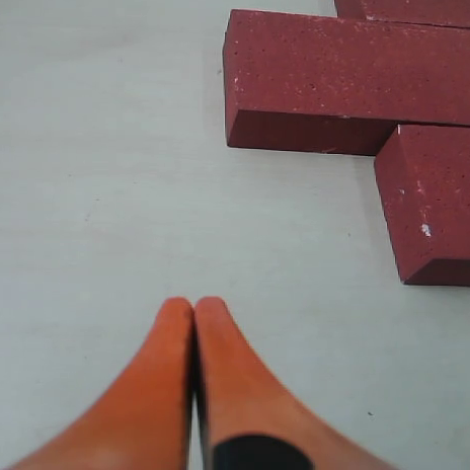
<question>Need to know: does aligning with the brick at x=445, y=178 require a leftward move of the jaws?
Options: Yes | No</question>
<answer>No</answer>
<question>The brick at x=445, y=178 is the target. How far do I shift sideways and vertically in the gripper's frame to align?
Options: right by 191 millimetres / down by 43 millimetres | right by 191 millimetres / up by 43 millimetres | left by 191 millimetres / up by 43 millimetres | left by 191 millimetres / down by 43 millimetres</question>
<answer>right by 191 millimetres / down by 43 millimetres</answer>
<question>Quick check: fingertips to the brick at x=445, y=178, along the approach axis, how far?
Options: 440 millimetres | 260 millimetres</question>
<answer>260 millimetres</answer>
